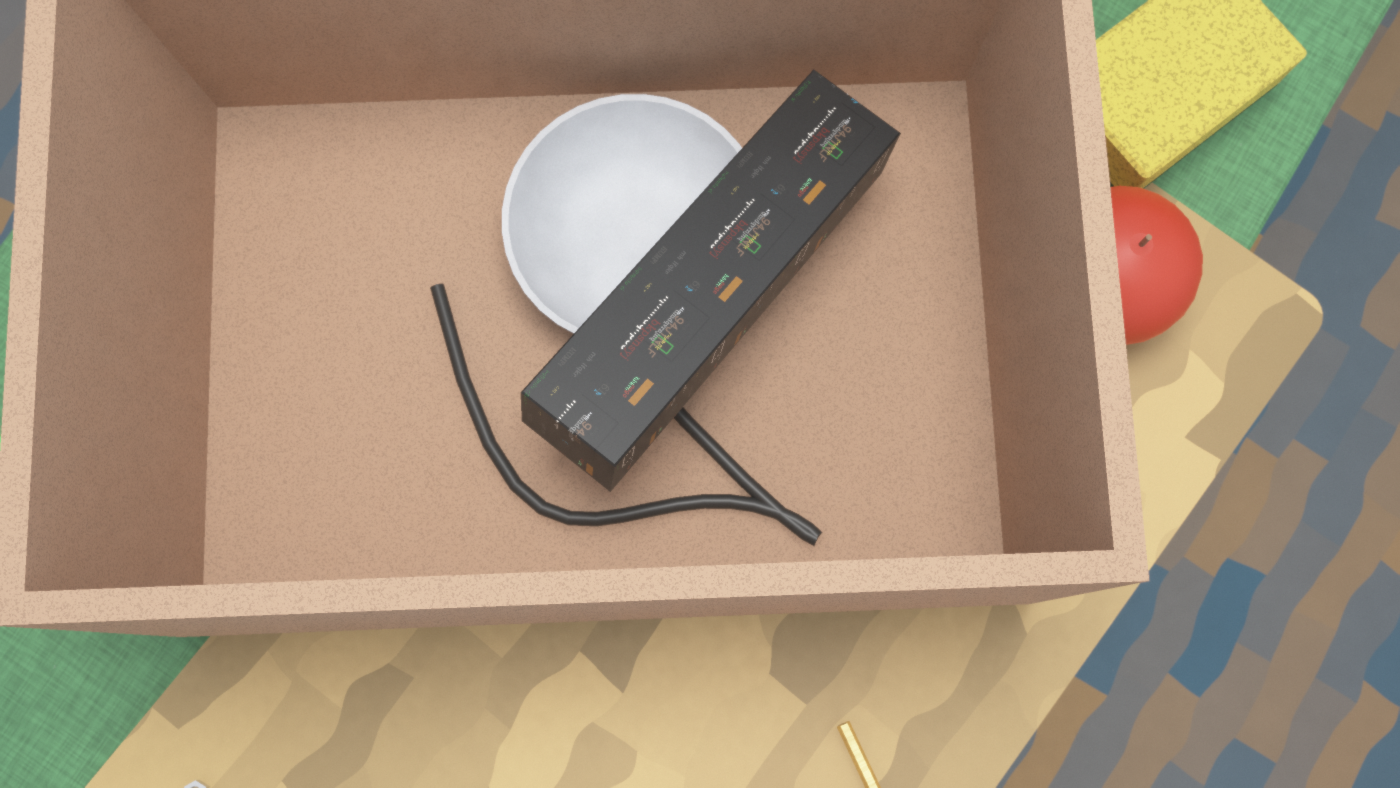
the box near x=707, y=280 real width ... 5 centimeters
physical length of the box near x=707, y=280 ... 20 centimeters
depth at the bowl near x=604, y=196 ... 66 centimeters
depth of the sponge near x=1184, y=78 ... 63 centimeters
